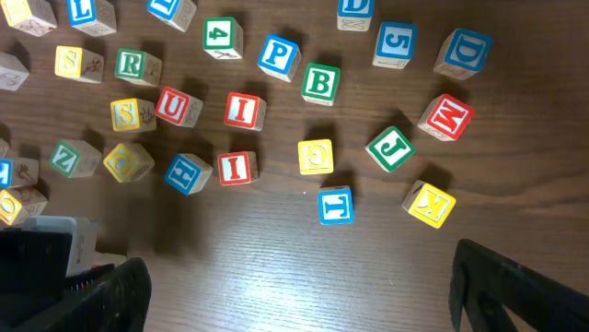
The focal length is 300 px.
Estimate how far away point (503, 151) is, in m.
0.27
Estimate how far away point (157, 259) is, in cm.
33.2
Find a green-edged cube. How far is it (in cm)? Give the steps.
Pixel: (391, 148)
Endpoints: (376, 161), (404, 136)
Apparent size = sqrt((404 - 376)**2 + (161 - 136)**2) = 38 px
True size ~ 3.2 cm
Depth = focal length * true size / apparent size = 300 * 3.2 / 38 = 25.3 cm
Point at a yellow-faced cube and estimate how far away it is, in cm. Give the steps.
Pixel: (316, 151)
Endpoints: (314, 140), (317, 174)
Apparent size = sqrt((317 - 314)**2 + (174 - 140)**2) = 34 px
True size ~ 3.1 cm
Depth = focal length * true size / apparent size = 300 * 3.1 / 34 = 27.4 cm
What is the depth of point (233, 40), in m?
0.28
